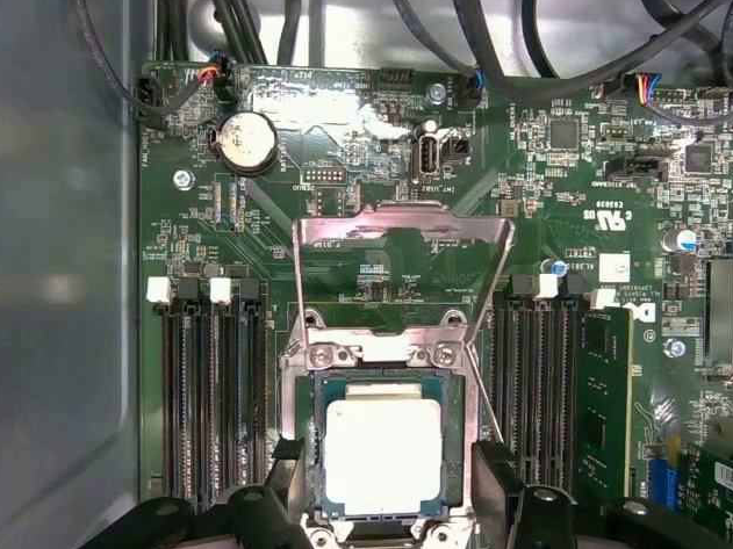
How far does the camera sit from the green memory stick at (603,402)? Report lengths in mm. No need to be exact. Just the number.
164
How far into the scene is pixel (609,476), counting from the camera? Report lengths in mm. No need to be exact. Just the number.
160
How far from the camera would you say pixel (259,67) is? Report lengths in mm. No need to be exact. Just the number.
173
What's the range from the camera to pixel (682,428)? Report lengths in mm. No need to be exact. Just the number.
189
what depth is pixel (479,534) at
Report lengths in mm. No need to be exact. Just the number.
183
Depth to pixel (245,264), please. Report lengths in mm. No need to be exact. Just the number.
173
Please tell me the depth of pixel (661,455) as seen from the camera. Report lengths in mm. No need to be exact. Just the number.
188
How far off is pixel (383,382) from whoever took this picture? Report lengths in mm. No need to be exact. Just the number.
173
